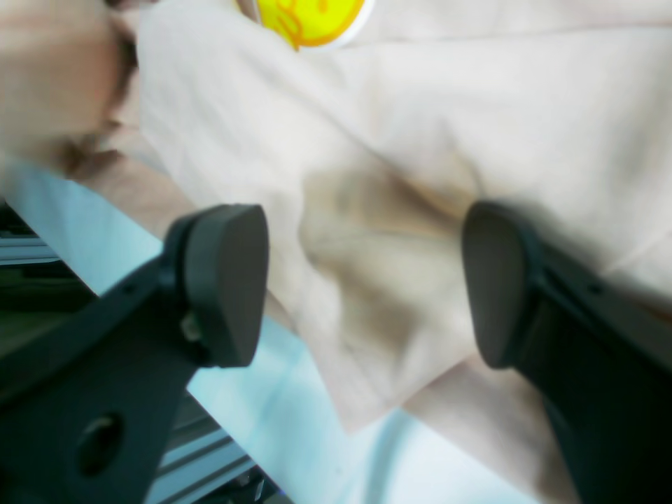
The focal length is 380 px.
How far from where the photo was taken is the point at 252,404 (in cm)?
19.1

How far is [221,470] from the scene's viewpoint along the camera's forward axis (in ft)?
0.94

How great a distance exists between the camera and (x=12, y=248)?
2.792 feet

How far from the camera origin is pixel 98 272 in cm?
30.5

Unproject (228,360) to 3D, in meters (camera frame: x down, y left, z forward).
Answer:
(0.025, 0.025, 0.091)

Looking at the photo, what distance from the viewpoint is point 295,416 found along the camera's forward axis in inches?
6.75

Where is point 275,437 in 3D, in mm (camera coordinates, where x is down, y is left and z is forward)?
(86, 28, 181)

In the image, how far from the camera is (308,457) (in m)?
0.17

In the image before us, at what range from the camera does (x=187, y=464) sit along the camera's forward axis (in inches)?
10.47

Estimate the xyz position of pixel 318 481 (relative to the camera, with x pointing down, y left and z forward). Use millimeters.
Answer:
(99, 7, 165)

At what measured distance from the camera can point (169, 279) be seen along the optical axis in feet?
0.26

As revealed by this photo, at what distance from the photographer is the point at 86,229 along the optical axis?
1.035 ft
